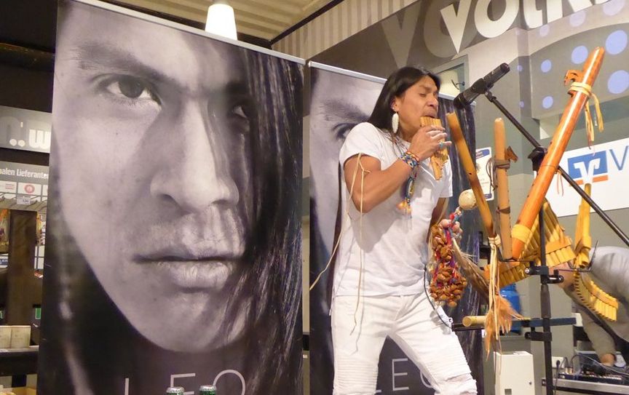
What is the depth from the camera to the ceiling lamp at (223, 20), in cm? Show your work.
Edge pixels: (222, 0), (222, 37)
Real span across the line of sight ~ 22.4 cm
Span in the image = 37 - 0 = 37 px
Focal length ~ 580 px
Depth = focal length * real span / span in the image = 580 * 22.4 / 37 = 351.1 cm
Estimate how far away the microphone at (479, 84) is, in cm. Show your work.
Edge pixels: (454, 106), (509, 66)
Real span across the line of sight ~ 24.4 cm
Span in the image = sqrt((509 - 454)**2 + (106 - 66)**2) = 68 px
Depth = focal length * real span / span in the image = 580 * 24.4 / 68 = 208.1 cm
